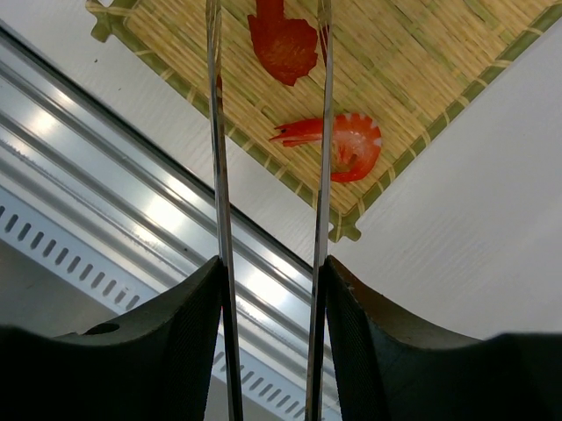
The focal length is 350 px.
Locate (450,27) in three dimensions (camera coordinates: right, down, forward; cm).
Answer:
(11.0, -12.0, 22.0)

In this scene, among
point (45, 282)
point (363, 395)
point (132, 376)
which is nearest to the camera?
point (132, 376)

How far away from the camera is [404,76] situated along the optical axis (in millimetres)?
230

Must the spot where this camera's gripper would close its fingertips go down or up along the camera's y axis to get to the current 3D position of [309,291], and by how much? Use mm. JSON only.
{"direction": "down", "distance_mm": 45}

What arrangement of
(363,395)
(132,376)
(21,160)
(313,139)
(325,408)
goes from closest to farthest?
1. (132,376)
2. (363,395)
3. (313,139)
4. (21,160)
5. (325,408)

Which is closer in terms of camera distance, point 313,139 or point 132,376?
point 132,376

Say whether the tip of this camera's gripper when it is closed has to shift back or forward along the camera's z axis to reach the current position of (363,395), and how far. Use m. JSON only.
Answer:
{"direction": "back", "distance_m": 0.072}

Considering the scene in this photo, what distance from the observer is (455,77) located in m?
0.228

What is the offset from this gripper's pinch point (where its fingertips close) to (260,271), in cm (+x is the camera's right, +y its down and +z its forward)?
(-1.3, 2.7, 13.2)

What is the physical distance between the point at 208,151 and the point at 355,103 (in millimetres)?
109

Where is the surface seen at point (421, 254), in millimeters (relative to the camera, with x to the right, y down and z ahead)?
(113, 33, 275)

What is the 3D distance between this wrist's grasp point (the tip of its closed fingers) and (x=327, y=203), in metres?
0.106

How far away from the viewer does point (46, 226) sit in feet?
0.871

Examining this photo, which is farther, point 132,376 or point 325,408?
point 325,408

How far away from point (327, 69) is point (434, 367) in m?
0.214

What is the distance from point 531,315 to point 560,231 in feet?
0.257

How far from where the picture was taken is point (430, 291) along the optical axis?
0.939 ft

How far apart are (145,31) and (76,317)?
236 millimetres

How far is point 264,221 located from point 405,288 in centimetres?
13.0

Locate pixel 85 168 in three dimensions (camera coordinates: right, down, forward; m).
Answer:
(-0.145, -0.033, 0.254)

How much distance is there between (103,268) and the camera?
277 mm

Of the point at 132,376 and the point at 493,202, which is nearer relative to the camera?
the point at 132,376

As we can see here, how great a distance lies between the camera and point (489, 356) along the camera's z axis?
3.8 cm

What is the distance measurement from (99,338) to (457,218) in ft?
0.874

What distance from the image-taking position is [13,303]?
28.8cm

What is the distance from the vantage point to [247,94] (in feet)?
0.763

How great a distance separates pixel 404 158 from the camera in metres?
0.242
